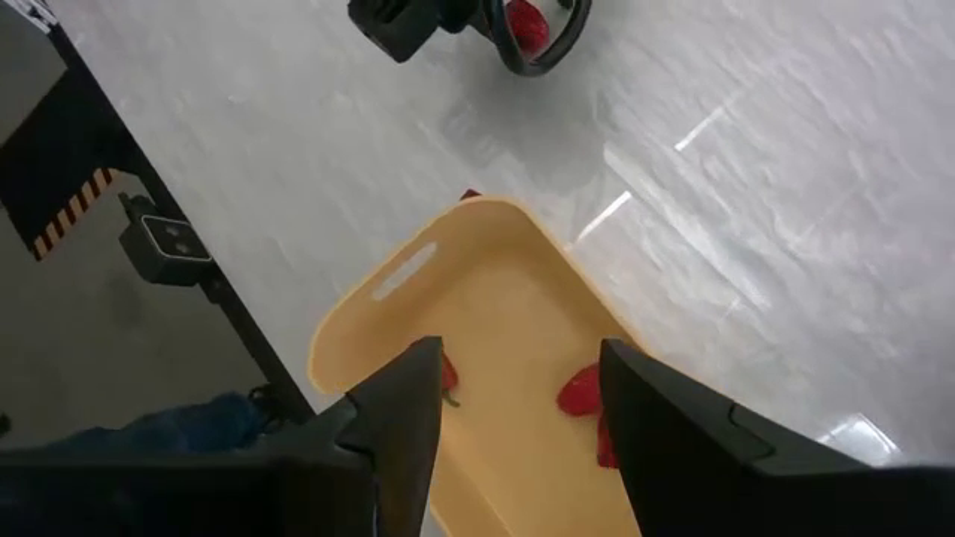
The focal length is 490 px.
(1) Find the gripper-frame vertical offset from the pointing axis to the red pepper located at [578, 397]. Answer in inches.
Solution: 4.4 in down.
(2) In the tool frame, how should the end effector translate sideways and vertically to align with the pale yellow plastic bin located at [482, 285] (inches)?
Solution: 0.3 in to the left, 2.6 in down.
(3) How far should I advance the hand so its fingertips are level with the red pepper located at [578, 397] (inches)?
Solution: 5.6 in.
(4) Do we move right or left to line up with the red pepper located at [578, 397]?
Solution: Right.
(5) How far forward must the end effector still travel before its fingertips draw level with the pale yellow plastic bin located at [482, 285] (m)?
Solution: 0.199 m.
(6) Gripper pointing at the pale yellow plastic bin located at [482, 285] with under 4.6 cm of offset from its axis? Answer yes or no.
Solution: No.
